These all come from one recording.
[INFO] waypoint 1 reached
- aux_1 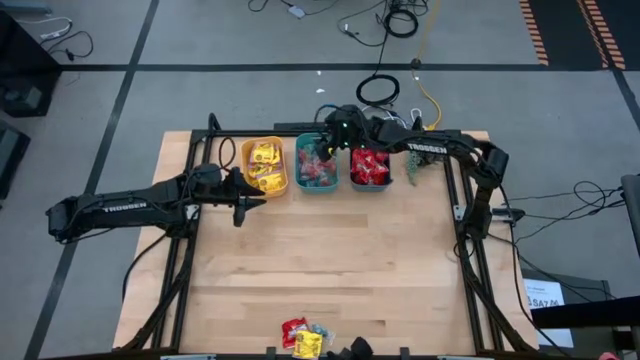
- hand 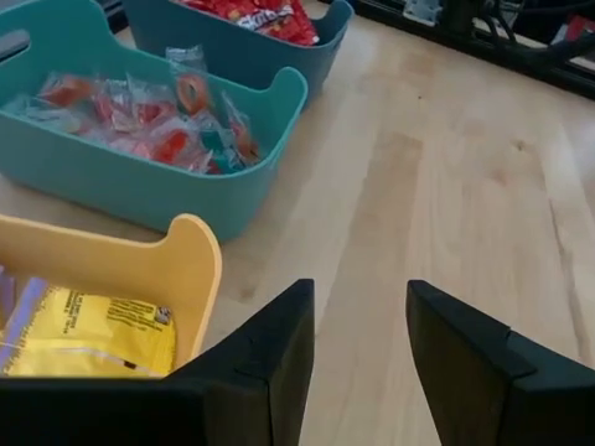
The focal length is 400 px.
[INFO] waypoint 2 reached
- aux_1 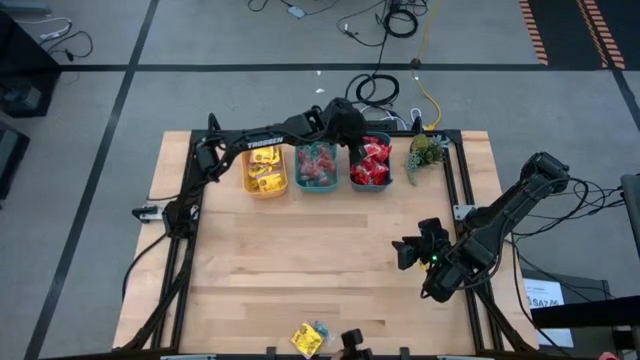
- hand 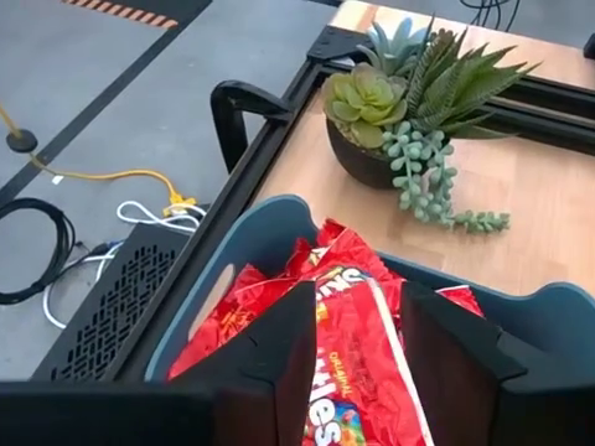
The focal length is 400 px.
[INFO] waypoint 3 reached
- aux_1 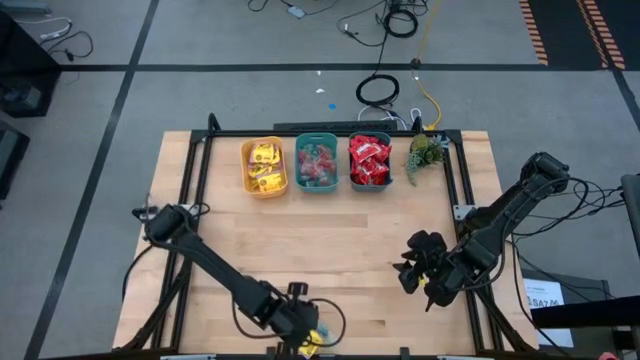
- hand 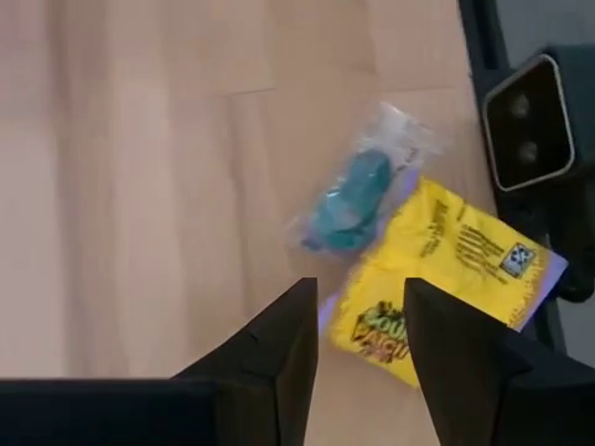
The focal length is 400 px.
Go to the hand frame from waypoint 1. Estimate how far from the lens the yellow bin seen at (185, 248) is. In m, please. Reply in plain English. Depth: 0.197 m.
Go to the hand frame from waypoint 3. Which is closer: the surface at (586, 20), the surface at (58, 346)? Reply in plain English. The surface at (58, 346).
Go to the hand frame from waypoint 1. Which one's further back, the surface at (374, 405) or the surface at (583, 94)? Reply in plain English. That would be the surface at (583, 94).
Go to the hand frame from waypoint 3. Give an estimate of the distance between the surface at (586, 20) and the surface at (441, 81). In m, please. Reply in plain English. Just about 0.086 m.
